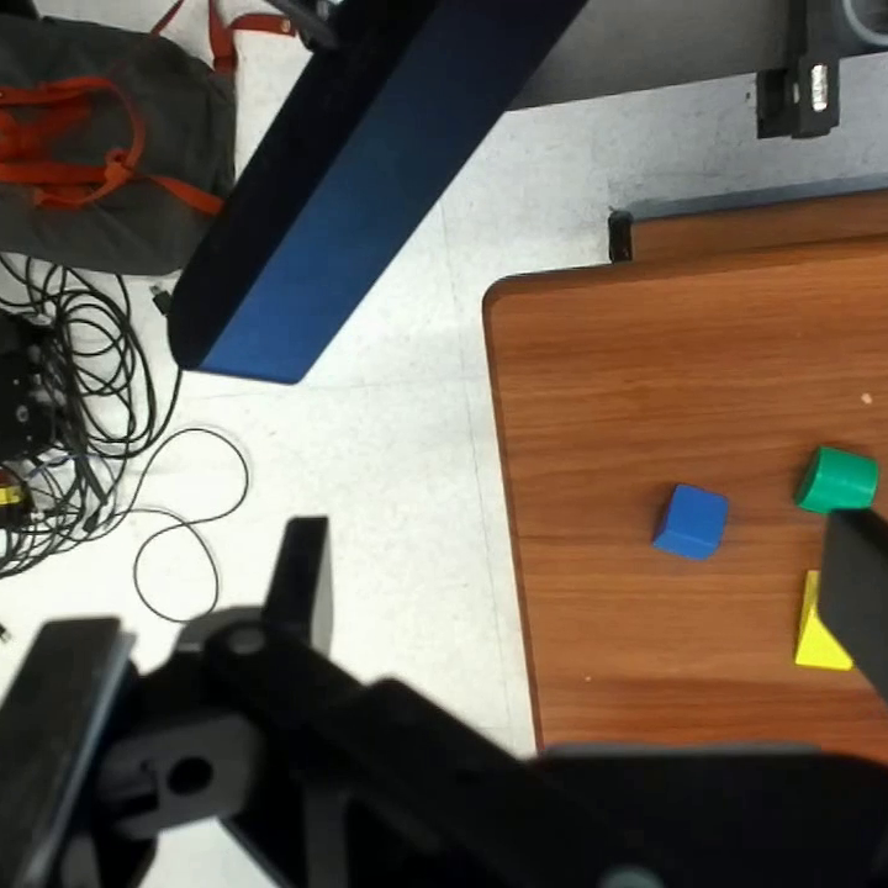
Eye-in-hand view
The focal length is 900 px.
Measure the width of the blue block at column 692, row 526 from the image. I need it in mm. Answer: 34 mm
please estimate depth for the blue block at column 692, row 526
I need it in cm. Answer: 50.6 cm
